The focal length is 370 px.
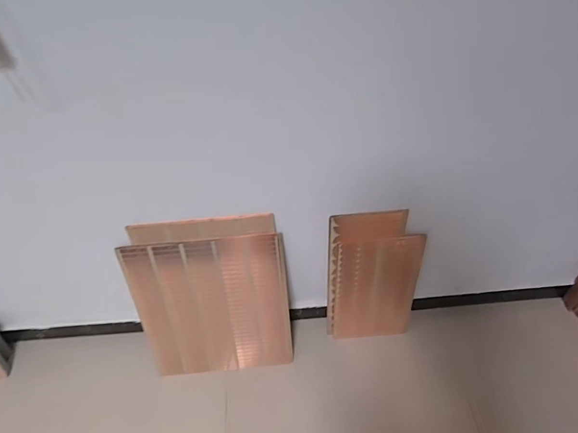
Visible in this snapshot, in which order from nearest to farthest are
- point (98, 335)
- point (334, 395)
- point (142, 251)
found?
point (142, 251)
point (334, 395)
point (98, 335)

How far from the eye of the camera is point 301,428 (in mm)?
1254

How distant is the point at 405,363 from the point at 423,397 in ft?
0.390

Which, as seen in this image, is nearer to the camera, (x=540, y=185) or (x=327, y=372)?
(x=540, y=185)

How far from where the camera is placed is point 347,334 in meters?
1.377

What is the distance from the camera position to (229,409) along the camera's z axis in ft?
4.121

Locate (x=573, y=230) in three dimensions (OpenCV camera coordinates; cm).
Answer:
(90.3, 4.6, 119.0)

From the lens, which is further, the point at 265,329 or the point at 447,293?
the point at 447,293

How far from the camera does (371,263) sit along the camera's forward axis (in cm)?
116.8

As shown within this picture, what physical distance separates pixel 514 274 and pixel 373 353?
57.8cm

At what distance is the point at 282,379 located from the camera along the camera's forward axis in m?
1.330

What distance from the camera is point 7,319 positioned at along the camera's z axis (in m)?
1.417

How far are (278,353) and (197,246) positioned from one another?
52.9 cm

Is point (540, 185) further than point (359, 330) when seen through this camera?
No

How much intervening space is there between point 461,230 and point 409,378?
1.813ft

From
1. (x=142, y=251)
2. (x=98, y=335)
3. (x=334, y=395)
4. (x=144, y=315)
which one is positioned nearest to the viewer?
(x=142, y=251)

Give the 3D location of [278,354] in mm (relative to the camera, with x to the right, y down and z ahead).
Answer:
(-40, 502, 1334)

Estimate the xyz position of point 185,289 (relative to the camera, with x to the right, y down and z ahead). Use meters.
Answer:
(-0.323, 0.227, 1.138)

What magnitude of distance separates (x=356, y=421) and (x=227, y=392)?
17.69 inches

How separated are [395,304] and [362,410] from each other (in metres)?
0.372

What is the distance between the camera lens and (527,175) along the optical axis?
1148 millimetres

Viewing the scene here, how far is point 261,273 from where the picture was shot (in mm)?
1141

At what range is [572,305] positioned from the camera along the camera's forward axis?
146.0 cm
